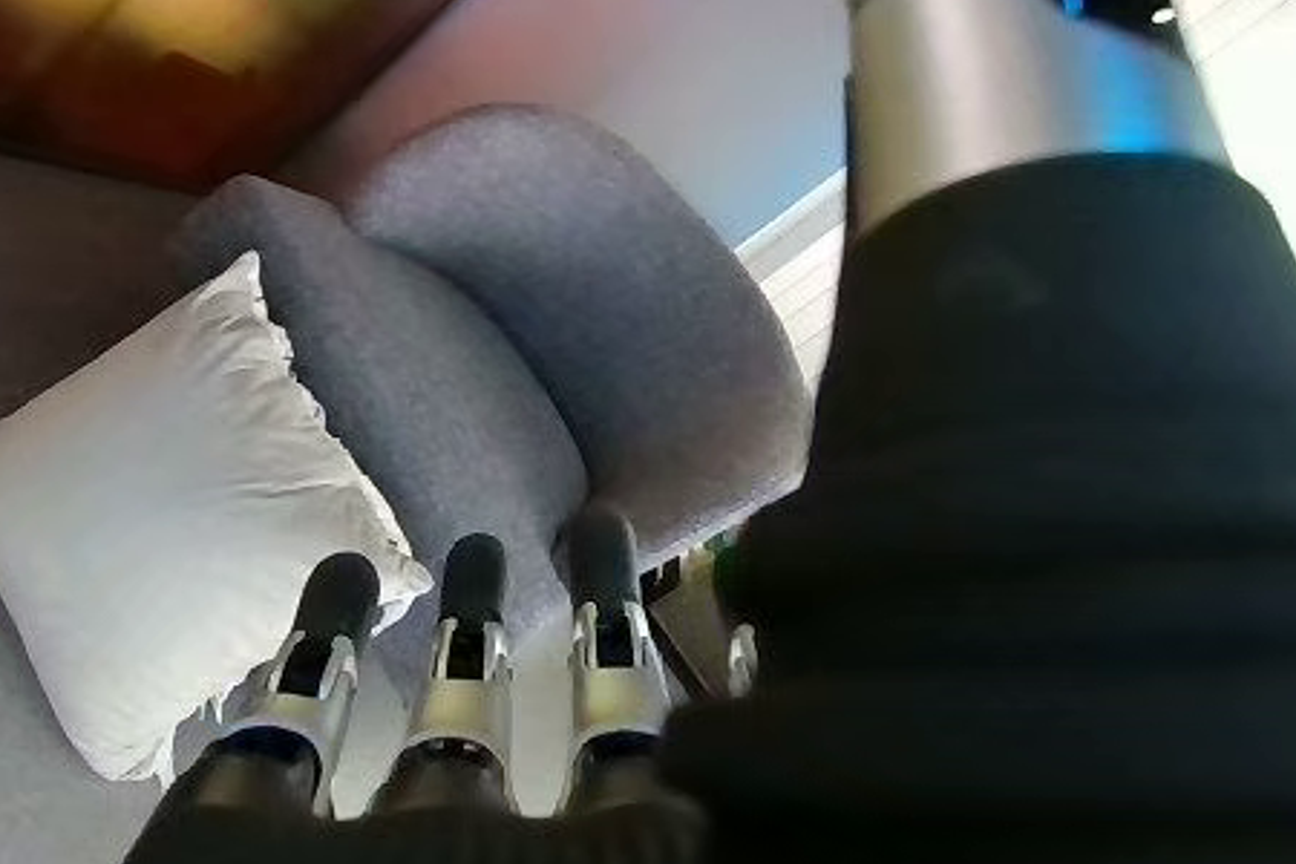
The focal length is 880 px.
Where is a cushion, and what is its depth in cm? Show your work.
Position in the image: (162, 508)
Opposite edges: (16, 621), (342, 443)
Apparent size = √((342 − 16)² + (621 − 443)²) = 371 px
Actual size ≈ 34.9 cm
Distance = focal length × actual size / apparent size = 880 × 34.9 / 371 = 82.8 cm
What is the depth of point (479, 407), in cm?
115.1
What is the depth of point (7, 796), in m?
0.81
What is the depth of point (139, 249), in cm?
145.2
